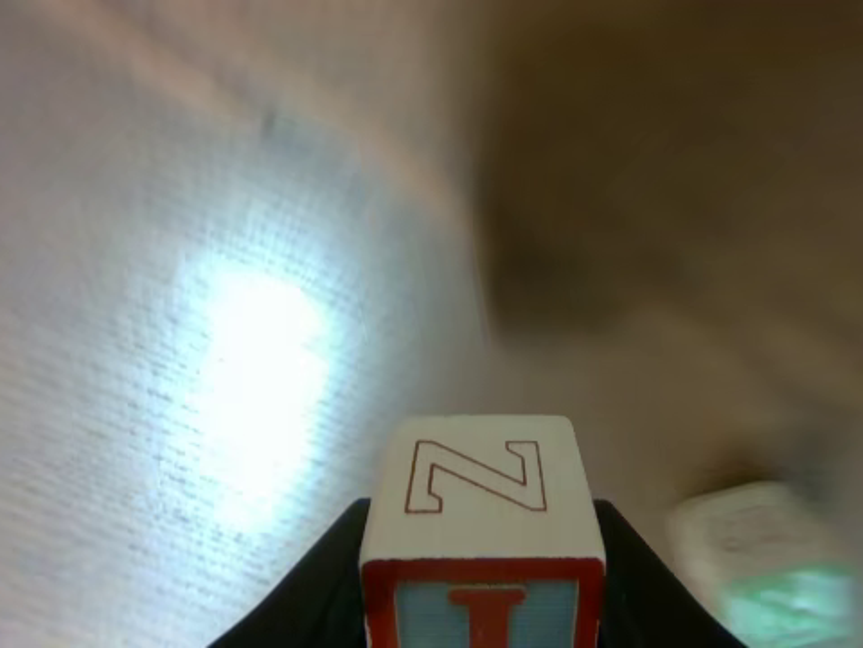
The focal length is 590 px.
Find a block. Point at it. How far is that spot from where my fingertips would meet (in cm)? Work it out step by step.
Where the fingertips would meet: at (471, 531), depth: about 9.5 cm
Block: at (482, 548), depth: about 7.0 cm
Forward = object depth - fingertip depth = 7.0 - 9.5 = -2.5 cm
Right of the fingertips: about 0.2 cm
Down from the fingertips: about -0.7 cm
Total distance = sqrt(forward^2 + right^2 + down^2) = sqrt((-2.5)^2 + 0.2^2 + (-0.7)^2) = 2.6 cm
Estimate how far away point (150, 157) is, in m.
0.13
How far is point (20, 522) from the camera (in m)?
0.16
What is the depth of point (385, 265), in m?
0.14
